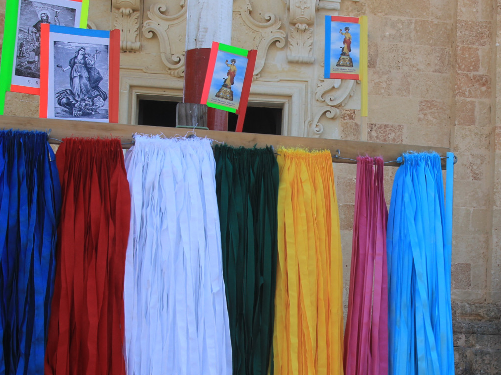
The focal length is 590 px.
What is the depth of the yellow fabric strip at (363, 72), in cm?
233.0
